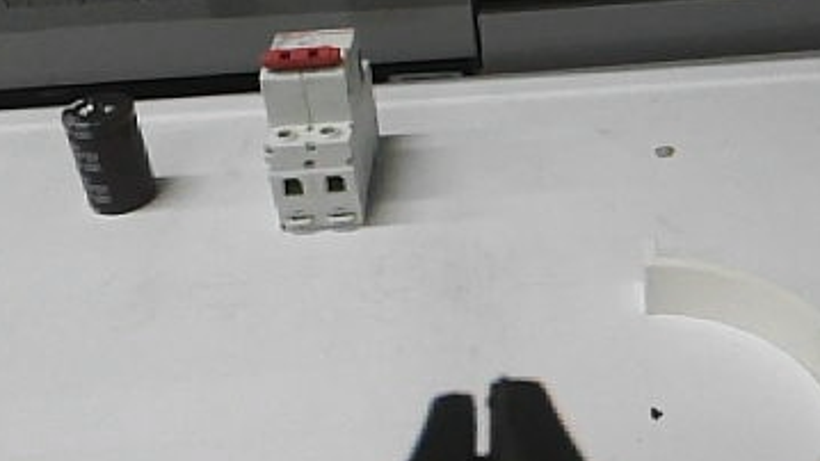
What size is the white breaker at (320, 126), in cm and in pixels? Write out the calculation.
True size ≈ 8.3 cm
Opposite edges: (314, 30), (327, 226)
Apparent size = √((327 - 314)² + (226 - 30)²) = 196 px
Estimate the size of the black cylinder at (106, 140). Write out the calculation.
True size ≈ 5.2 cm
Opposite edges: (92, 97), (129, 210)
Apparent size = √((129 - 92)² + (210 - 97)²) = 119 px
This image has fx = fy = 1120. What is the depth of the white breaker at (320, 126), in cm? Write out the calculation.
Depth = focal length · true size / apparent size = 1120 · 8.3 / 196 = 47.4 cm
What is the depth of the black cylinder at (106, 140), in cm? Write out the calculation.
Depth = focal length · true size / apparent size = 1120 · 5.2 / 119 = 48.9 cm
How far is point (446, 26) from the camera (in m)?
0.58
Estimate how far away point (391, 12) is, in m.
0.57
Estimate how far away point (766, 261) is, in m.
0.43
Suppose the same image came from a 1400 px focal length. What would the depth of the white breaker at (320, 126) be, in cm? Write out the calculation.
Depth = focal length · true size / apparent size = 1400 · 8.3 / 196 = 59.3 cm
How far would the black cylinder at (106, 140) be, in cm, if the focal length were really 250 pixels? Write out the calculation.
Depth = focal length · true size / apparent size = 250 · 5.2 / 119 = 10.9 cm
